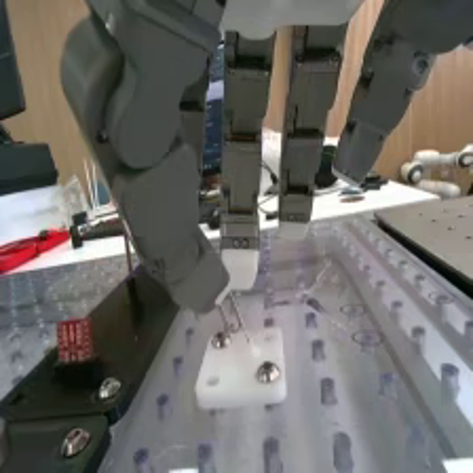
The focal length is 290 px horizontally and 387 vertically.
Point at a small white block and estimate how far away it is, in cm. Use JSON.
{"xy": [226, 376], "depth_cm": 13.0}
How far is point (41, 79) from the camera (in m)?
2.739
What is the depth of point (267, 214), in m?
0.720
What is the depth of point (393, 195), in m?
0.679
